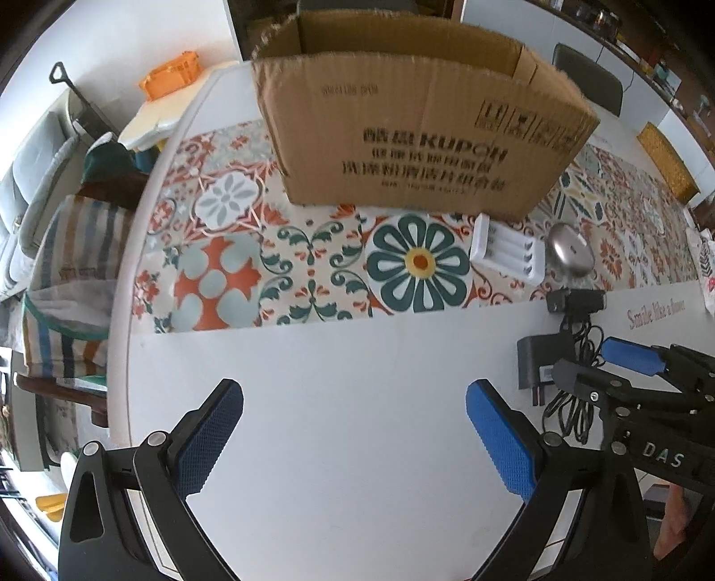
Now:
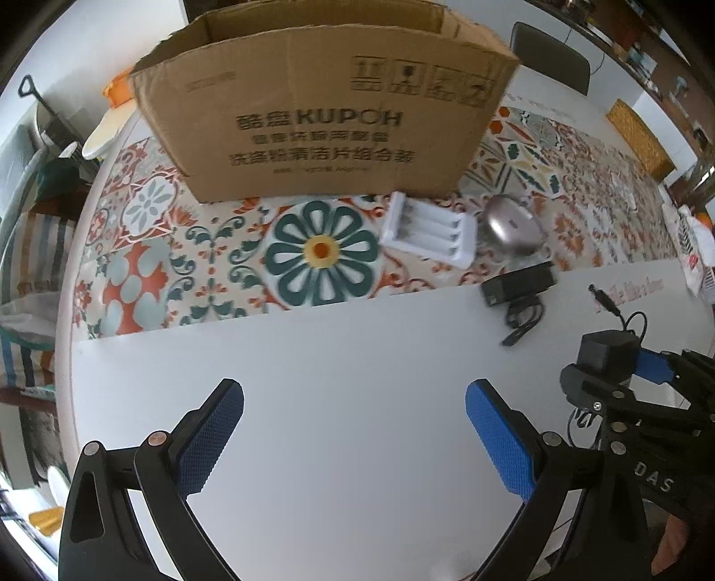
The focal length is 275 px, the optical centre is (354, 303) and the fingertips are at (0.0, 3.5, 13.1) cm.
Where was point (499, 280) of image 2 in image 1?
[561, 297]
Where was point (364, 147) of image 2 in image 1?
[468, 174]
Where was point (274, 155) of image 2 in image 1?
[387, 169]
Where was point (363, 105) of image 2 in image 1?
[479, 140]
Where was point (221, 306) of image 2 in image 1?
[325, 308]
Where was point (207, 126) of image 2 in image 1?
[330, 131]
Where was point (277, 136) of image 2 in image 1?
[396, 153]
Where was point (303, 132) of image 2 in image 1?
[421, 154]
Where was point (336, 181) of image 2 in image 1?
[431, 199]
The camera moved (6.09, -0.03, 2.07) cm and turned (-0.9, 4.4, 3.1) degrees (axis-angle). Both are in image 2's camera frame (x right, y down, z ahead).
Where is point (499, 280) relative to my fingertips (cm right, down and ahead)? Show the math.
Same point in image 1: (561, 297)
Lens distortion: too large to triangulate
Estimated depth: about 17.8 cm
Right of the camera: about 10.4 cm
Down from the camera: about -1.7 cm
From the fingertips = (right, down, depth) - fingertips = (10.4, -1.7, 17.8) - (0.0, 3.5, 13.1) = (10.4, -5.2, 4.7) cm
Would the fingertips close on that exact spot? no
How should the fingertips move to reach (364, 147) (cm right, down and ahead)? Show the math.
Same point in image 1: (468, 174)
Lens distortion: too large to triangulate
Estimated depth: about 16.6 cm
Right of the camera: about 0.7 cm
Down from the camera: about -10.6 cm
From the fingertips = (right, down, depth) - fingertips = (0.7, -10.6, 16.6) - (0.0, 3.5, 13.1) = (0.7, -14.1, 3.5) cm
Would the fingertips close on that exact spot? no
